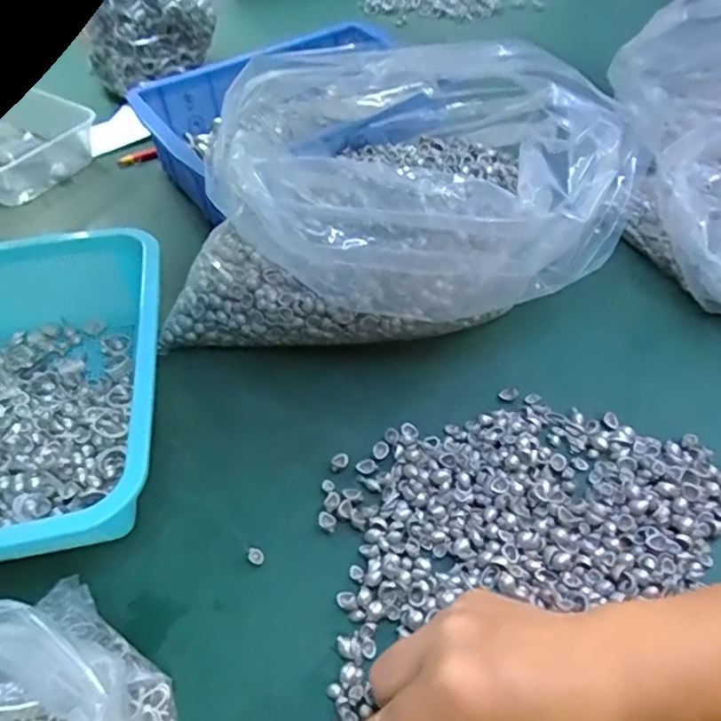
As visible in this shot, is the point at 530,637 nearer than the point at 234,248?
Yes

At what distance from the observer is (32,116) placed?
716 mm

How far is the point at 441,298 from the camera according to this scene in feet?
1.410

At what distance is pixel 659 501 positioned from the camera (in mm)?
373

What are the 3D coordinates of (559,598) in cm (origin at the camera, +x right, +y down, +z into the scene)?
(11.3, 13.6, 34.0)

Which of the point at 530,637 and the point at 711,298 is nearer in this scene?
the point at 530,637

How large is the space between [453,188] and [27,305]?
1.192 ft

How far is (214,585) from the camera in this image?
359mm

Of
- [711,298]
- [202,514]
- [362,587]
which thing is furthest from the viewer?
[711,298]

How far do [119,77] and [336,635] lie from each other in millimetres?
714

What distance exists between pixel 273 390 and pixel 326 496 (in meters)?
0.104

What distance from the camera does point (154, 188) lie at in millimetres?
642

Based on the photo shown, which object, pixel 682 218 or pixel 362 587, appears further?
pixel 682 218

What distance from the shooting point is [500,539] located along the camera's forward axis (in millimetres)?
366

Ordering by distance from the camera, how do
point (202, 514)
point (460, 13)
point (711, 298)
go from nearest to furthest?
point (202, 514) → point (711, 298) → point (460, 13)

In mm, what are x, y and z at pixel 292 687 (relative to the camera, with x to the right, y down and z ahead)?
(-36, 175, 321)

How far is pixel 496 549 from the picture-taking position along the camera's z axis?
36.3cm

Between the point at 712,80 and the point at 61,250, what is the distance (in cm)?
61.0

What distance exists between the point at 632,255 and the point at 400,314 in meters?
0.254

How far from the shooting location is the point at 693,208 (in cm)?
47.6

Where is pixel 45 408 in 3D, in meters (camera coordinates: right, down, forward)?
(-0.232, 0.036, 0.441)

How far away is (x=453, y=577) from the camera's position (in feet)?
1.159

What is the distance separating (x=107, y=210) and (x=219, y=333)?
24.8 cm
